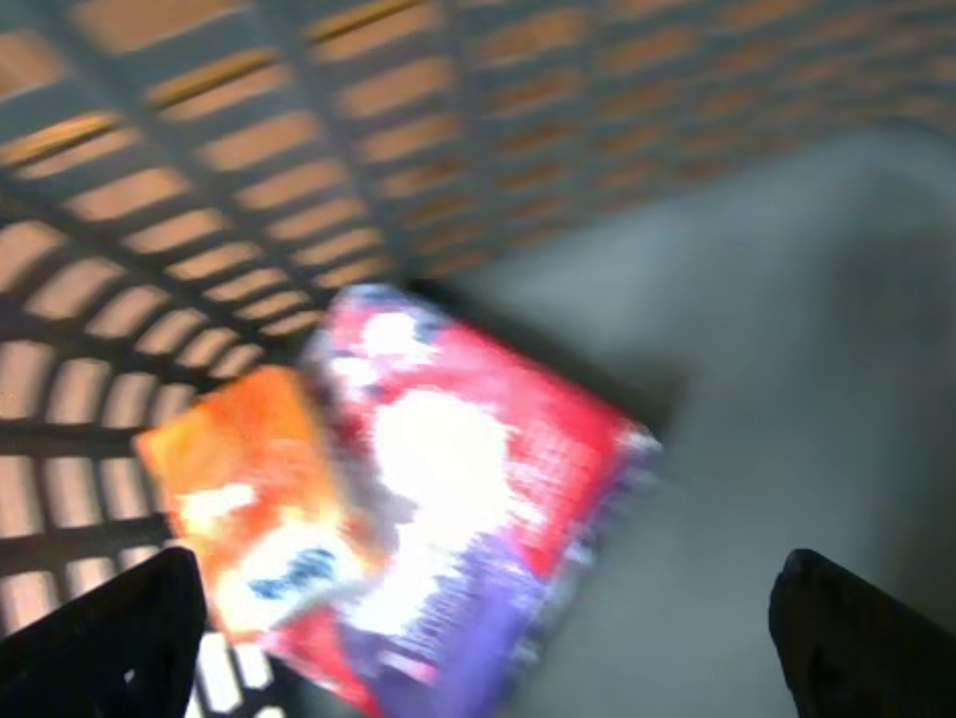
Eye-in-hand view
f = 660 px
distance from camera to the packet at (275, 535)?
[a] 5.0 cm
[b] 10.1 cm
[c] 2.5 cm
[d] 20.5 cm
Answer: d
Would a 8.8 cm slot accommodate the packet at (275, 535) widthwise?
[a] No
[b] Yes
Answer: b
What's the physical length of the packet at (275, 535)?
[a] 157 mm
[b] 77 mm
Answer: b
